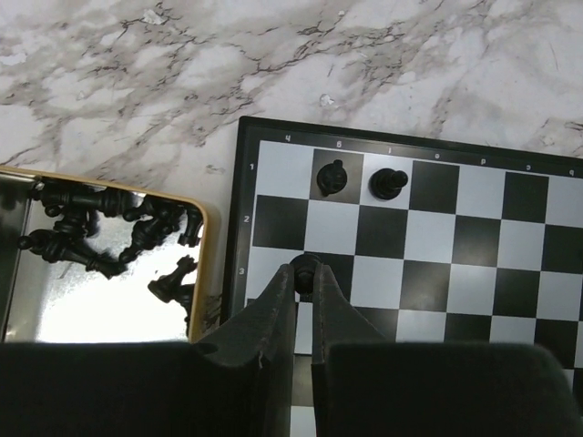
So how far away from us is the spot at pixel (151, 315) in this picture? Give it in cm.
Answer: Roughly 25.5 cm
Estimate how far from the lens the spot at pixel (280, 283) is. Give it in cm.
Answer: Roughly 12.0 cm
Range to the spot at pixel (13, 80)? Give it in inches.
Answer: Roughly 10.1 in
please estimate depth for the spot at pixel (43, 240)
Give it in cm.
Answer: Roughly 24.4 cm
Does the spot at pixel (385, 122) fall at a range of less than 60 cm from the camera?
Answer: Yes
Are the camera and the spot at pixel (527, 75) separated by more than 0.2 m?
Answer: Yes
